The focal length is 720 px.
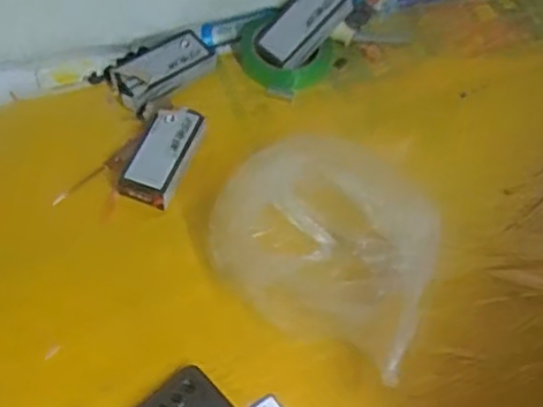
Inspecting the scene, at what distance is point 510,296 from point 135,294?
1.187 feet

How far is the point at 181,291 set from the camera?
67.8cm

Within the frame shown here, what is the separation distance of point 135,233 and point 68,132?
5.84 inches

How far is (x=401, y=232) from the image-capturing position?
0.636 m

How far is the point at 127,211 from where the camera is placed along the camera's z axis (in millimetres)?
724

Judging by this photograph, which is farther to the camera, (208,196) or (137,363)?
(208,196)

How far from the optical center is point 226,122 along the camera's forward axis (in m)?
0.796

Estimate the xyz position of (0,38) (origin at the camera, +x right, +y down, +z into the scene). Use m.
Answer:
(-0.289, -0.176, 0.752)

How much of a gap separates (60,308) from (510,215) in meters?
0.462

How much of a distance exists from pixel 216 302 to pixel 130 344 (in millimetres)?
87

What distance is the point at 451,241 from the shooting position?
74.2cm

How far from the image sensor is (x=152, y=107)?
77.6 cm

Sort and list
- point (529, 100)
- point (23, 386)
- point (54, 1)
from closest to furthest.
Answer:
point (23, 386)
point (54, 1)
point (529, 100)

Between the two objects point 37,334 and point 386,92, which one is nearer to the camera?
point 37,334

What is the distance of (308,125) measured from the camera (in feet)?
2.678

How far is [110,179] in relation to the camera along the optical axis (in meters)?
0.744

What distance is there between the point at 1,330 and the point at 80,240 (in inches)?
4.49

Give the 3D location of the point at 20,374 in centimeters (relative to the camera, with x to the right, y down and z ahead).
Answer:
(-22.0, 15.0, 62.0)

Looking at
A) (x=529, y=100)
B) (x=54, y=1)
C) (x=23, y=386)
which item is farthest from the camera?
(x=529, y=100)

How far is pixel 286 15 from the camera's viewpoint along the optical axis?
82.6 centimetres

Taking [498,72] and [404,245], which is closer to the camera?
[404,245]

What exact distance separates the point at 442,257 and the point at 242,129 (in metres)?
0.254

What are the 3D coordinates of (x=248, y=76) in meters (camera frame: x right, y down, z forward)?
(-0.027, -0.147, 0.829)
